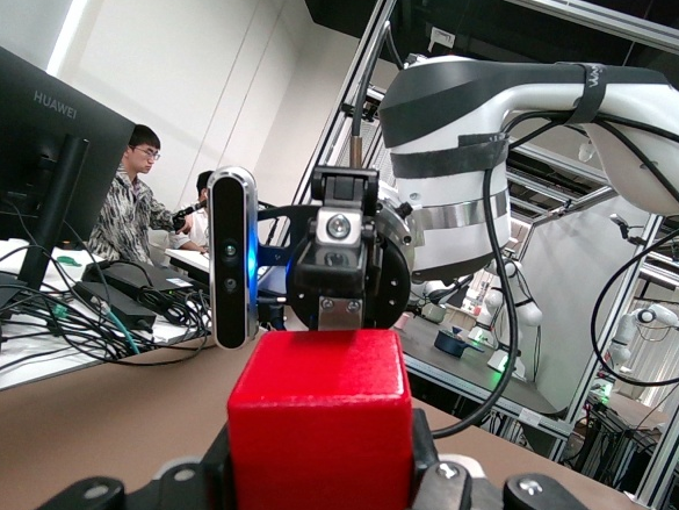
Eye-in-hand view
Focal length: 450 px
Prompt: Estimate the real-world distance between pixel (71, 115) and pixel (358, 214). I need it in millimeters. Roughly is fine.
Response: 978

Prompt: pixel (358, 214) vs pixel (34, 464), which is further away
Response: pixel (34, 464)

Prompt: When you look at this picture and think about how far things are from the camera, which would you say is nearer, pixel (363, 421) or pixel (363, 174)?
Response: pixel (363, 421)

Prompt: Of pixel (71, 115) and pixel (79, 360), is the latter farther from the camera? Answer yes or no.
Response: No.

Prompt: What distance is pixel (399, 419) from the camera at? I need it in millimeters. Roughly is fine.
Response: 112

